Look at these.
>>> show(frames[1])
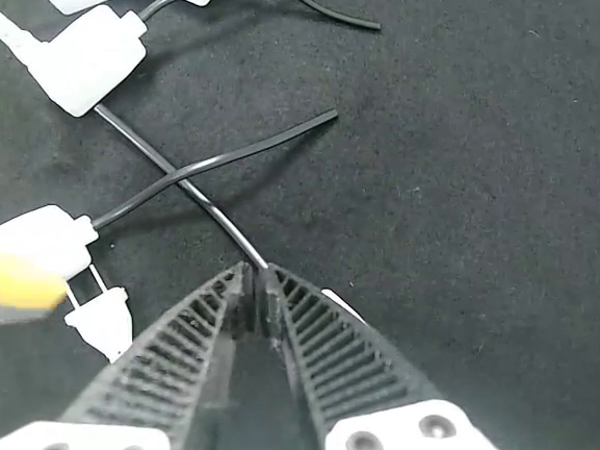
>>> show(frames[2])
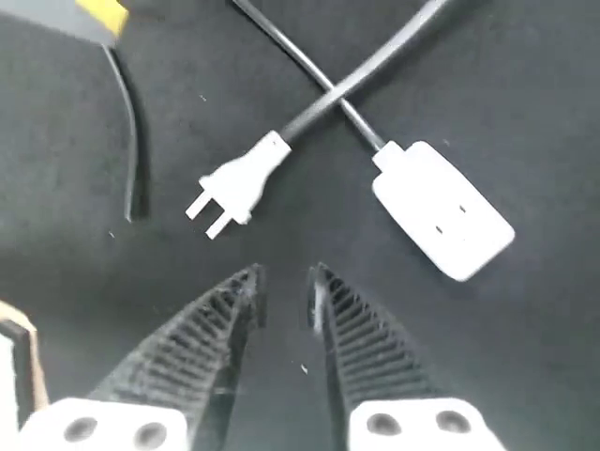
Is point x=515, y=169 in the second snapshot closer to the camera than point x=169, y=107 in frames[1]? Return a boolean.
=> true
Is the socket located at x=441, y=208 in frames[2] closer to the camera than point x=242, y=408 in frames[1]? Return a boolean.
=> true
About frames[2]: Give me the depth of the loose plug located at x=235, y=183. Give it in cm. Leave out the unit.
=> 18.0
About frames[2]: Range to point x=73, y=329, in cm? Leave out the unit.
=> 20.2
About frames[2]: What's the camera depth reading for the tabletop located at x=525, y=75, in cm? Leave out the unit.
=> 17.3
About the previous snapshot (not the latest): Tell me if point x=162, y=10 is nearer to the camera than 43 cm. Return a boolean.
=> true
